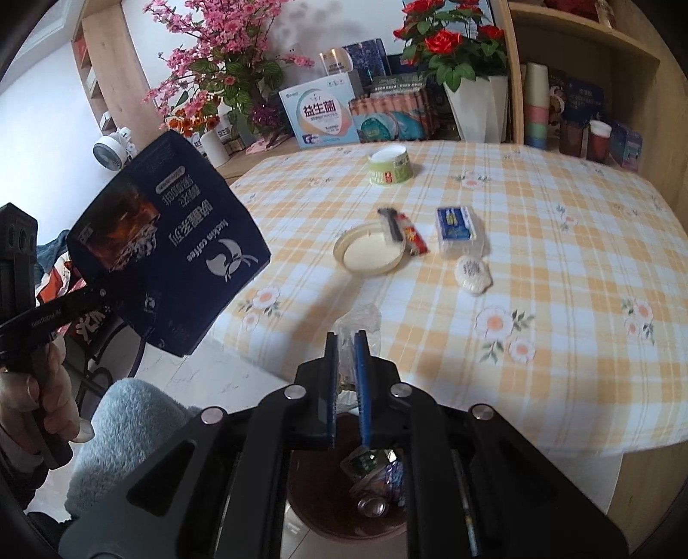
1. Quick one: pixel x=338, y=235 or pixel x=454, y=371, which is farther out from the camera?
Options: pixel x=454, y=371 | pixel x=338, y=235
pixel x=338, y=235
2. Camera distance of pixel x=269, y=148?
Options: 342mm | 594mm | 197mm | 1032mm
1032mm
3. Along the viewing direction, how far away is pixel x=178, y=266?
Options: 91mm | 44mm | 21mm | 187mm
187mm
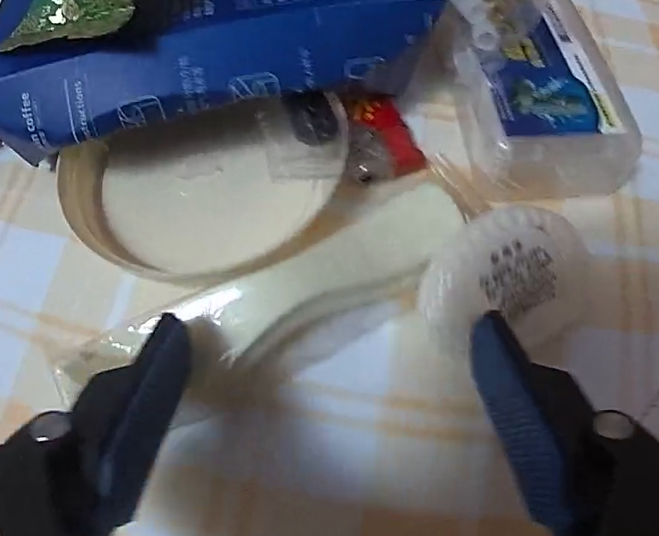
4. Quick one: pixel x=148, y=199 or pixel x=503, y=302, which is farther out from the camera?
Options: pixel x=148, y=199 | pixel x=503, y=302
pixel x=148, y=199
5. Camera distance of pixel x=311, y=410?
Options: 30mm | 63mm | 134mm
134mm
6. Along the viewing direction, how far away is pixel x=572, y=305?
Options: 133mm | 440mm | 73mm | 242mm
133mm
